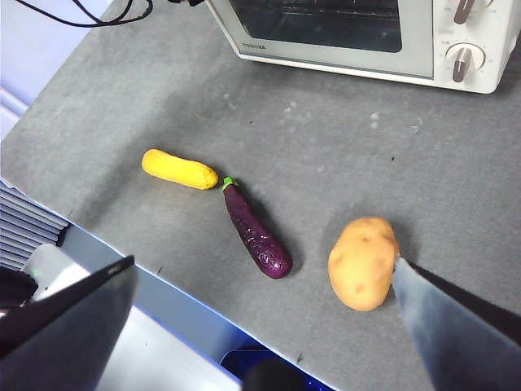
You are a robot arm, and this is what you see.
Sliding the purple aubergine away from the potato? Push it right or left, as the camera sees it?
Answer: Left
If the yellow corn were pushed sideways toward the image's nearest edge, would it go left or right?
Answer: Left
Would a robot be mistaken if it reported that the potato appears right of the yellow corn in the camera image?
Answer: No
